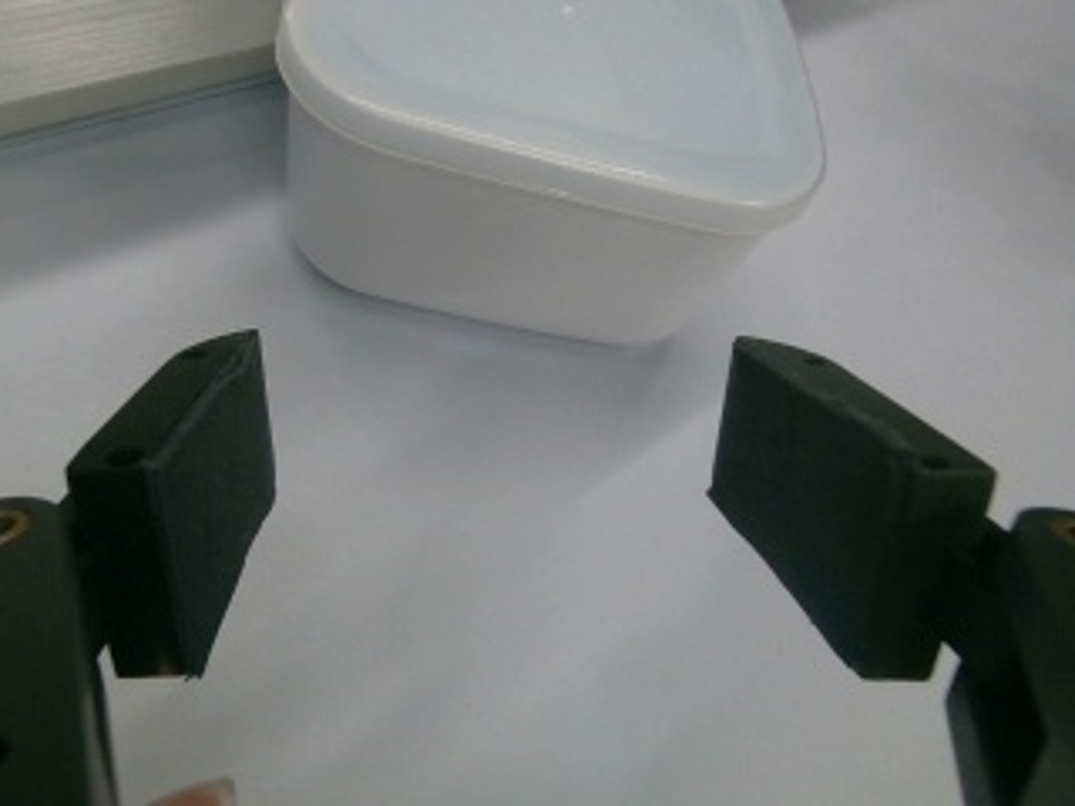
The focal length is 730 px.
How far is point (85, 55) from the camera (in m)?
0.195
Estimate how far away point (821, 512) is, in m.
0.086
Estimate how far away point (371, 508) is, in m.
0.159
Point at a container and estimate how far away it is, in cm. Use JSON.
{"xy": [549, 159], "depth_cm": 14.2}
